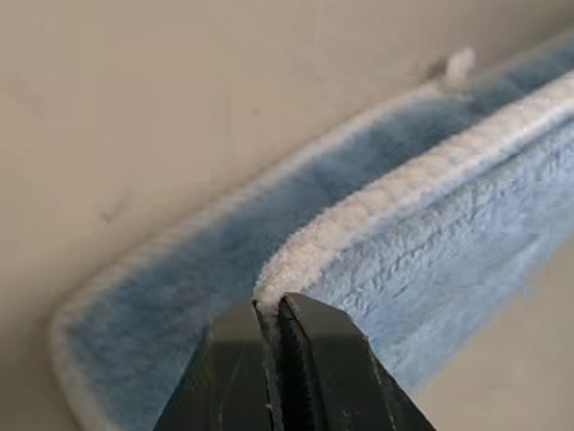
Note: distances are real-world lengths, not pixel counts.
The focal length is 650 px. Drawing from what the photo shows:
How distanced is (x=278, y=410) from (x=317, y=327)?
0.014m

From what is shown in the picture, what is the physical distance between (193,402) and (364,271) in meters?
0.050

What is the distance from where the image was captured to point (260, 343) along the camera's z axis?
7.8 centimetres

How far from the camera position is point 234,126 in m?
0.268

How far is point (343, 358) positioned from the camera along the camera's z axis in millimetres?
76

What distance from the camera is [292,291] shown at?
9.8 centimetres

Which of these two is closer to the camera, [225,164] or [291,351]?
[291,351]

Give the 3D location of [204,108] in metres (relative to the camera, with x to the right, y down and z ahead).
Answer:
(-0.035, -0.044, 0.269)

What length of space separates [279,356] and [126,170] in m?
0.169

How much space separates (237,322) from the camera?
8.4cm

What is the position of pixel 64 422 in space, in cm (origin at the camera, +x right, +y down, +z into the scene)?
(-6.6, 6.1, 18.0)

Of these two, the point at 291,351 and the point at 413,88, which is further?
the point at 413,88

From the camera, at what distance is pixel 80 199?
22.8 cm

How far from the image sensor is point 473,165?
120mm

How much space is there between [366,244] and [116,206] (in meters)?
0.143

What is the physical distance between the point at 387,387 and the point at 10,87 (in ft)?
0.745

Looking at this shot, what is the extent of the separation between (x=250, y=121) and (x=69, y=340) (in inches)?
4.83

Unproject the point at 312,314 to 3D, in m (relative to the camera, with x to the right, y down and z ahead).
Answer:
(0.003, 0.013, 0.085)

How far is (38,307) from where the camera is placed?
0.656ft

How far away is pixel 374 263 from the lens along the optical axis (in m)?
0.113
